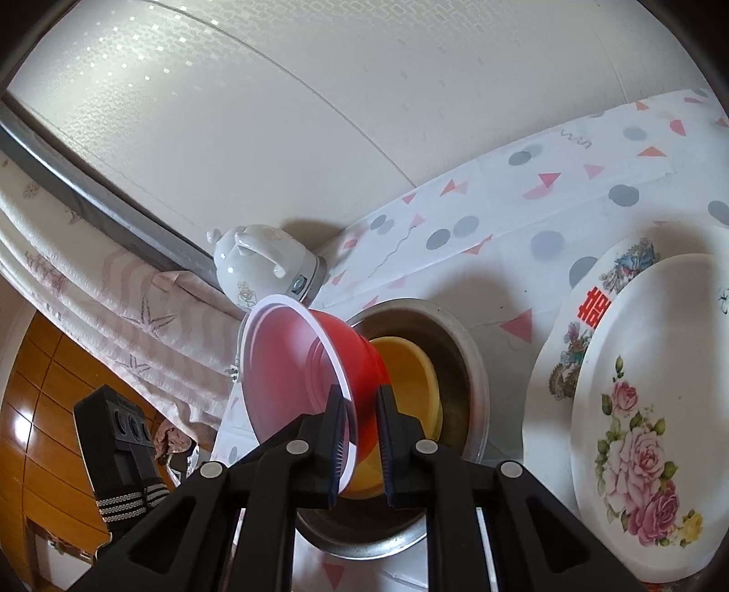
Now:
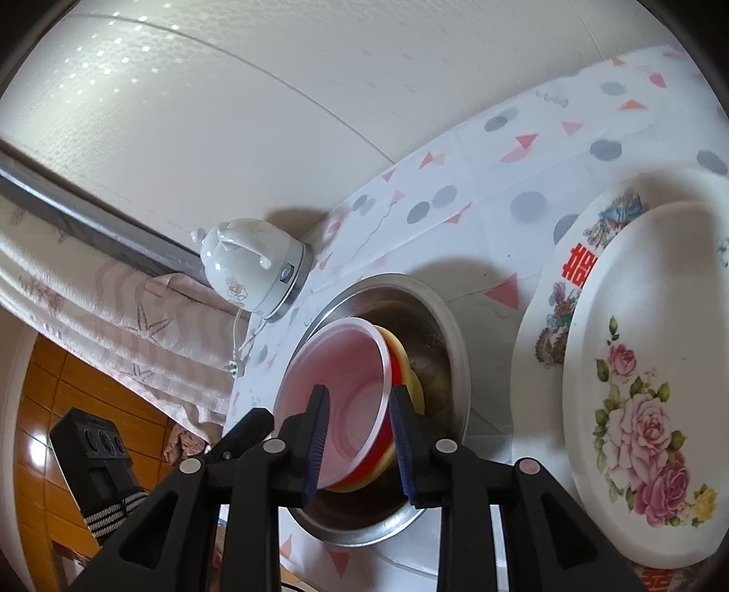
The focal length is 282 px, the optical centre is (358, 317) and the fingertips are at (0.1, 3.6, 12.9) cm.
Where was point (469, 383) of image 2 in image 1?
[488, 409]
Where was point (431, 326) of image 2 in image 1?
[451, 353]
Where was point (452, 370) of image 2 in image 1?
[471, 396]
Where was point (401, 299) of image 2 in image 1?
[423, 324]
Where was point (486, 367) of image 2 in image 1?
[499, 395]
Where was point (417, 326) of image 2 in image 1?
[437, 351]
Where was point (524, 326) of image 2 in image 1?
[540, 361]
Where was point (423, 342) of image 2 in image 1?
[440, 368]
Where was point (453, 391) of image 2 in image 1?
[471, 416]
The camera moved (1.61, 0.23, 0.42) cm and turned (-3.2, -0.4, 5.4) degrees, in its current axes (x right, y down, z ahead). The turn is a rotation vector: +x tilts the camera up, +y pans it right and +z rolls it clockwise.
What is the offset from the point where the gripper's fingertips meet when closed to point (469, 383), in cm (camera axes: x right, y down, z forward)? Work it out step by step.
Match in image 1: (488, 409)
Lens distortion: too large to triangulate
Depth by eye ≈ 11.2 cm
Right of the camera ≈ 4.8 cm
Down from the camera ≈ 2.8 cm
Offset = (right, down, depth) - fingertips = (4.8, 2.8, 11.2) - (0.1, 3.6, 12.9) = (4.7, -0.8, -1.7) cm
Would the fingertips close on that exact spot? maybe
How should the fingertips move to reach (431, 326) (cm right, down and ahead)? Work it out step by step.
Match in image 1: (451, 353)
Lens distortion: too large to triangulate
Depth by eye ≈ 15.0 cm
Right of the camera = (x - centre x) · depth / focal length = (431 - 358) · 15.0 / 282 = 3.9 cm
Down from the camera = (y - centre y) · depth / focal length = (326 - 317) · 15.0 / 282 = 0.5 cm
Offset = (right, down, depth) - fingertips = (3.9, 0.5, 15.0) - (0.1, 3.6, 12.9) = (3.8, -3.1, 2.1) cm
Would the fingertips close on that exact spot? no
